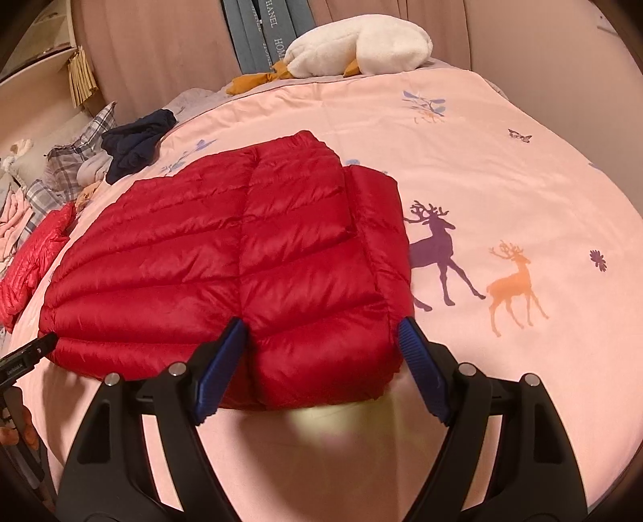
the pink deer quilt at <502, 181> distance to camera: 21.9 centimetres
Euclidean point <340, 170>–the red jacket at <225, 257>: 9.9 centimetres
closer to camera (point <420, 355> vs point <212, 325>): point <420, 355>
distance camera to point <184, 383>: 6.4 centimetres
